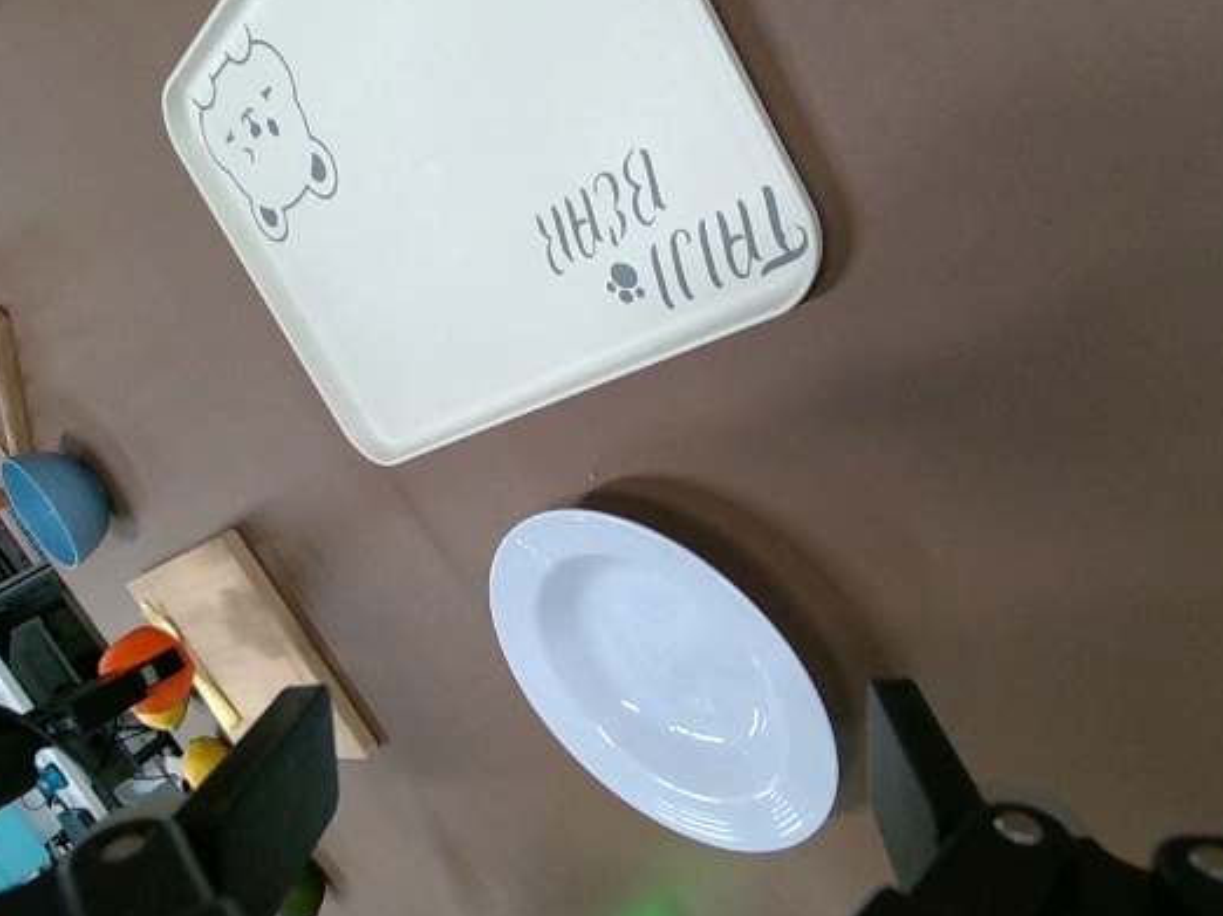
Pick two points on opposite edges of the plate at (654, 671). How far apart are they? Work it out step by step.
True size ≈ 21.5 cm
Edges: (507, 538), (821, 823)
Size in the image = √((821 − 507)² + (823 − 538)²) = 424 px
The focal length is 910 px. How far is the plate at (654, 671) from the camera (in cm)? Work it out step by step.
Distance from the camera = focal length × true size ÷ size in the image = 910 × 21.5 ÷ 424 = 46.1 cm
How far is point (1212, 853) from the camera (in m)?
0.096
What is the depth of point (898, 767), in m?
0.128
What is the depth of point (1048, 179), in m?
0.290
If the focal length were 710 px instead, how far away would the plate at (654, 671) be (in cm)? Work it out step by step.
Distance from the camera = focal length × true size ÷ size in the image = 710 × 21.5 ÷ 424 = 36.0 cm
